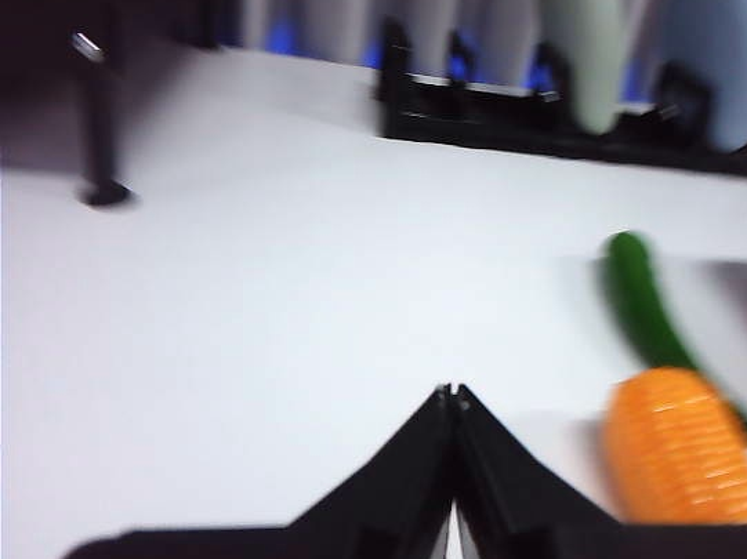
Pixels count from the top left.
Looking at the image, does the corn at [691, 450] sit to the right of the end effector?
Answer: Yes.
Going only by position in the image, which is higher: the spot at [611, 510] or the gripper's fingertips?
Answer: The gripper's fingertips.
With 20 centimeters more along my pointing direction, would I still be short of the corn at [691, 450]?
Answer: No.
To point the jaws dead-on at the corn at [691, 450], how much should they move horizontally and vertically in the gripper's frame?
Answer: Right by 3 inches, down by 3 inches.
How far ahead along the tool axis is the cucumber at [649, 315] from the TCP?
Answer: 8 inches.
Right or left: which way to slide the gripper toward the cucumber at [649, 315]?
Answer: Right.
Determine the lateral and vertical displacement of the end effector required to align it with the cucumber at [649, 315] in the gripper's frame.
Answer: Right by 4 inches, down by 3 inches.
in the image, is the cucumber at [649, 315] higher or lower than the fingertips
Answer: Higher.
